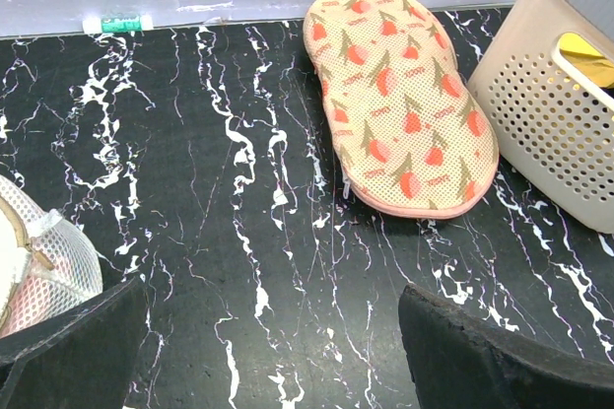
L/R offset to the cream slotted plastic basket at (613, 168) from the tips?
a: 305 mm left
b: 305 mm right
b
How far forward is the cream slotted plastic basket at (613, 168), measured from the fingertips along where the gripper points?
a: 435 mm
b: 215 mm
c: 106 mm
b
